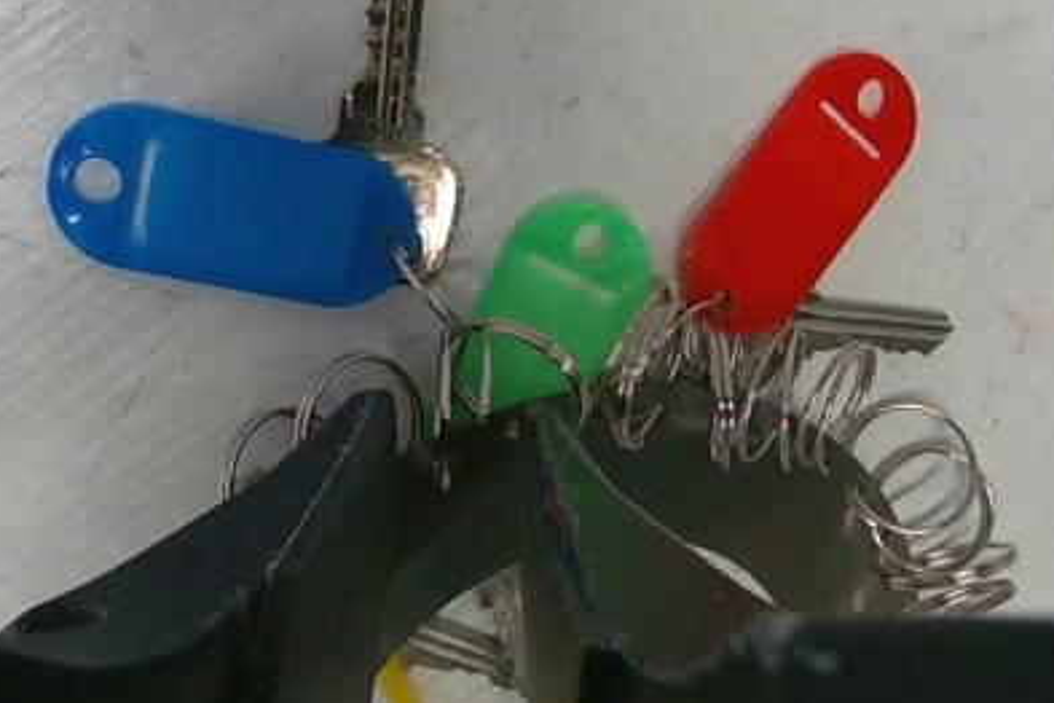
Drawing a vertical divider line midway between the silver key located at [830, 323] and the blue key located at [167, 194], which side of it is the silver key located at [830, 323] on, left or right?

Right.

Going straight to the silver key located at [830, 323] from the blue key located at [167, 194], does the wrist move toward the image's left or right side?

Right.

